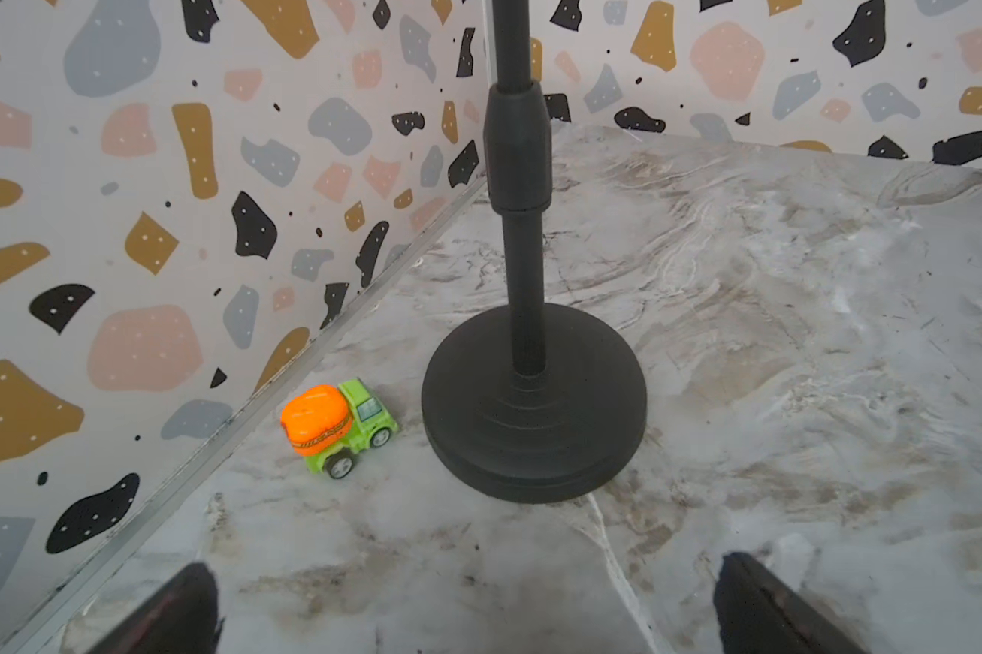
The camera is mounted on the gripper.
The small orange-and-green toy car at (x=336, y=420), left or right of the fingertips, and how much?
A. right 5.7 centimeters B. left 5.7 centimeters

B

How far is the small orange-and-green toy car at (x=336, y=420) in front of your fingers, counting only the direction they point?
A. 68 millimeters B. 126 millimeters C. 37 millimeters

B

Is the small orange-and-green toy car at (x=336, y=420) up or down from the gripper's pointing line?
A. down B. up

A

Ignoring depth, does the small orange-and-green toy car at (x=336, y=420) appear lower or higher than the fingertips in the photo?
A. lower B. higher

B

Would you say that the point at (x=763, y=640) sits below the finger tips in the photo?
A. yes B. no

A

